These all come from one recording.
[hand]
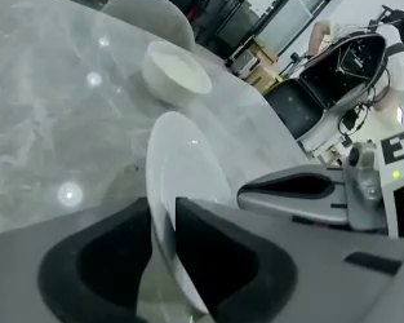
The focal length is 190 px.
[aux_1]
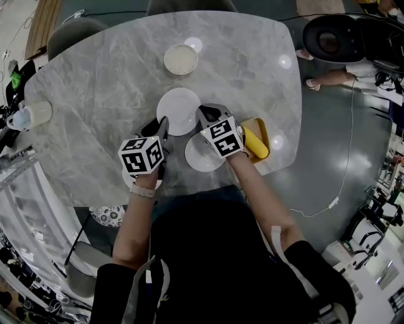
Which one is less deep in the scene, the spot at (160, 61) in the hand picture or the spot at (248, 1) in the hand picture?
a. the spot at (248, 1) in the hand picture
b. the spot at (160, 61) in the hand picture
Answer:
b
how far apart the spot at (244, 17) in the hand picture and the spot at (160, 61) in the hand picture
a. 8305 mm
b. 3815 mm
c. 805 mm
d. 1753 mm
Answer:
b
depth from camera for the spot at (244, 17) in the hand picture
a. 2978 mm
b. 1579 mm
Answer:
a
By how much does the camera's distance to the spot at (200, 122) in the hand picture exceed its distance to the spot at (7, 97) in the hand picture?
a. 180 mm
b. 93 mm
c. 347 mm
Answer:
a
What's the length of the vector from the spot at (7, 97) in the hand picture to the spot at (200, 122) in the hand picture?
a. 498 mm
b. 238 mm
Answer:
b
